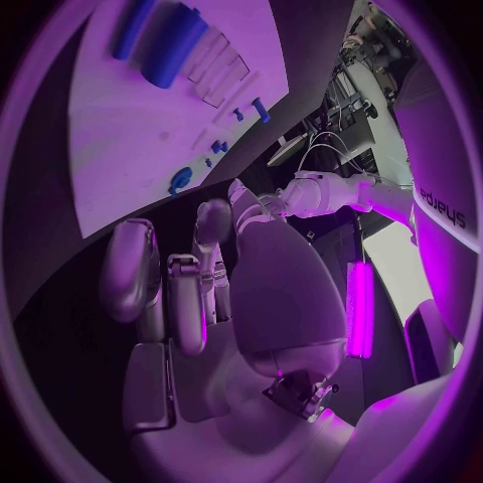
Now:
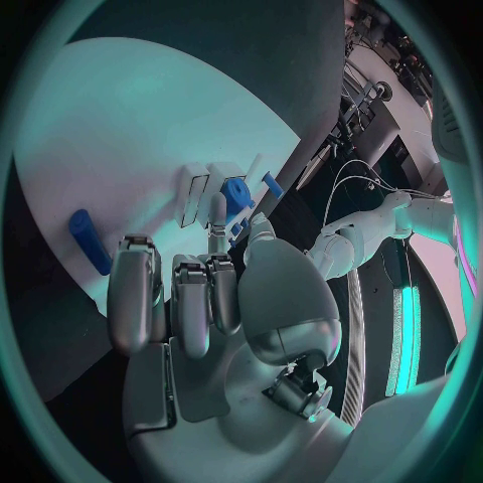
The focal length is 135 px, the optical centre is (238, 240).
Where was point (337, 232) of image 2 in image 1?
[308, 178]
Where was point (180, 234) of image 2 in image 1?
[177, 99]
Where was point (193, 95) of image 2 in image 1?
out of view
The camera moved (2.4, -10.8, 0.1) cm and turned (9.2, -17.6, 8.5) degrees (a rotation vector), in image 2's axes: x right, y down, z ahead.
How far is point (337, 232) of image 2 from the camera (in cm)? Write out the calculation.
Match in image 1: (308, 178)
Lens distortion: too large to triangulate
Estimated depth ≈ 28.5 cm
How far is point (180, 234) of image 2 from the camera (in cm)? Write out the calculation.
Match in image 1: (177, 99)
Lens distortion: too large to triangulate
Estimated depth ≈ 17.0 cm
